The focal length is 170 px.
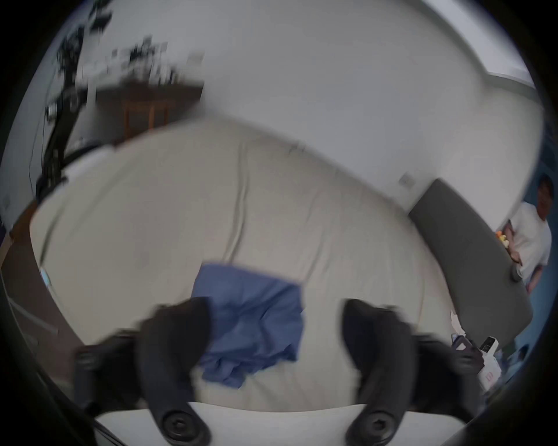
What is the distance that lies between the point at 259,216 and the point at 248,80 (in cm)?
120.1

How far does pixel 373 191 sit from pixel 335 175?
0.47m

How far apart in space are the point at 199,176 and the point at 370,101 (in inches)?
50.27

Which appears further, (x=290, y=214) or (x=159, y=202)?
(x=290, y=214)

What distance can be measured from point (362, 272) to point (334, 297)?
17.9cm

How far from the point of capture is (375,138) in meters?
1.06

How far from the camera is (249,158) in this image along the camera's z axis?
781 mm

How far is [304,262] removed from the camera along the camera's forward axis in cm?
44.5

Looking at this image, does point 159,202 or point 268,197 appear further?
point 268,197

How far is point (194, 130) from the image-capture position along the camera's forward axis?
2.766 feet

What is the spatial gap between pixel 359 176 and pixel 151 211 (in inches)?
56.65

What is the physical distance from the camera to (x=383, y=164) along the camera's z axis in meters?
1.17

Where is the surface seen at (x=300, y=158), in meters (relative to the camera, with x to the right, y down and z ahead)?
(0.142, -0.450, 1.077)

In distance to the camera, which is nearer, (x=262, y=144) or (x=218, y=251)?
(x=218, y=251)

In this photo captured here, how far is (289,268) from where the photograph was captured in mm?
414

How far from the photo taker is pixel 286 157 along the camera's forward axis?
98.5 centimetres

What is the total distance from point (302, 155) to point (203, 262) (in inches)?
41.99

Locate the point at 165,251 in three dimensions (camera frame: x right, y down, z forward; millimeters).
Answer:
(-255, 63, 312)

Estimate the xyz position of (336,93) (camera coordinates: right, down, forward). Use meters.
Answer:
(0.422, -0.961, 0.923)

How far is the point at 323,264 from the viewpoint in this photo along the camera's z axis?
0.46 metres

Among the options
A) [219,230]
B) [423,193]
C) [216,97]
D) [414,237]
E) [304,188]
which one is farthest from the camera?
[423,193]

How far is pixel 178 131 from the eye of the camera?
2.493ft

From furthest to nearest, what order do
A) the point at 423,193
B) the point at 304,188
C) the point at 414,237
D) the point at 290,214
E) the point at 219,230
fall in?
1. the point at 423,193
2. the point at 414,237
3. the point at 304,188
4. the point at 290,214
5. the point at 219,230
